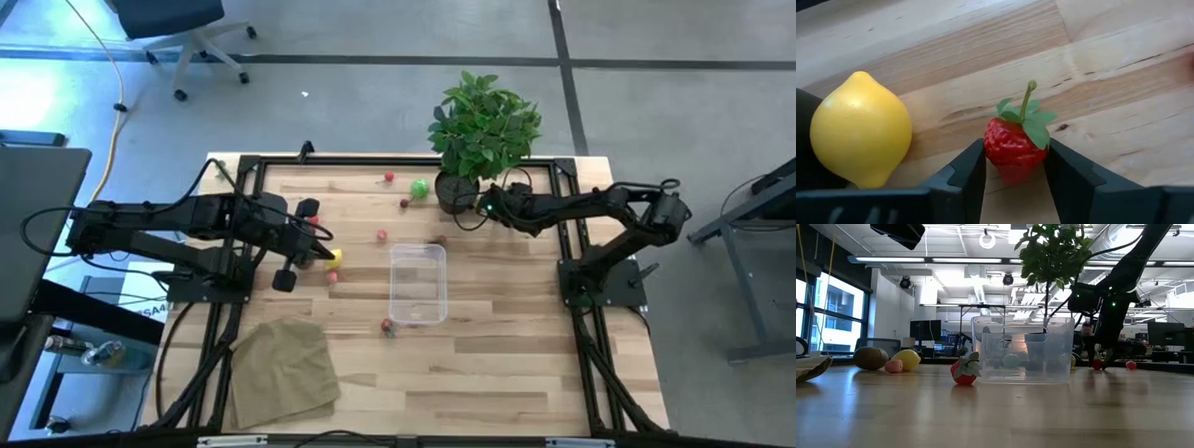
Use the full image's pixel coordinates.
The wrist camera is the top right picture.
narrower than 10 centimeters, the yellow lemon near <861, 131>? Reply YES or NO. YES
